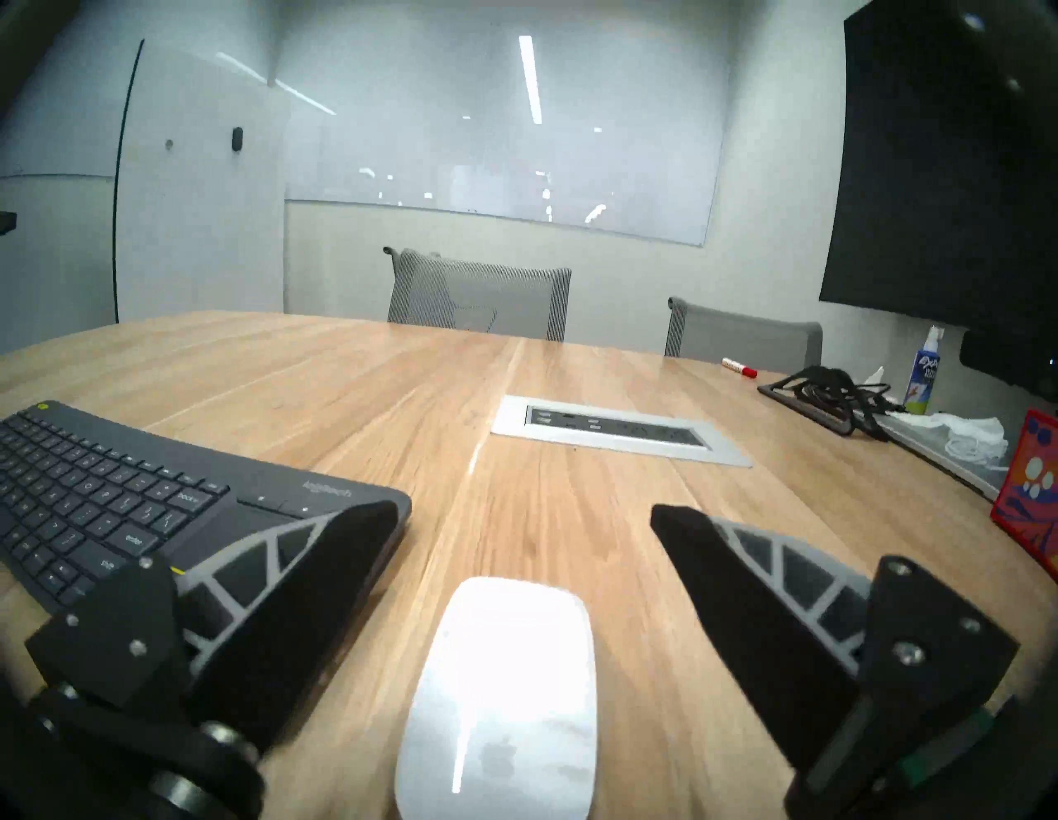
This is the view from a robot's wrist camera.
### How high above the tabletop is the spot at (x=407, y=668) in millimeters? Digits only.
0

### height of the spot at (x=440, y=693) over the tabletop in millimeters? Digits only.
19

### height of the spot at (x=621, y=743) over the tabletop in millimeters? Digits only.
0

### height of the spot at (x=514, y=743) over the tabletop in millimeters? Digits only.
18

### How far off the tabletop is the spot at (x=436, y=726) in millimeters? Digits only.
18

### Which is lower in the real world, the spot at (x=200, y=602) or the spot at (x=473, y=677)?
spot at (x=473, y=677)

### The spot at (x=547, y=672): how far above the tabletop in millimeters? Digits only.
19

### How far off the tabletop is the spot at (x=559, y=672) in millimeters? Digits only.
19

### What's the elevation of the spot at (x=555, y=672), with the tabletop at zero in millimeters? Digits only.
19

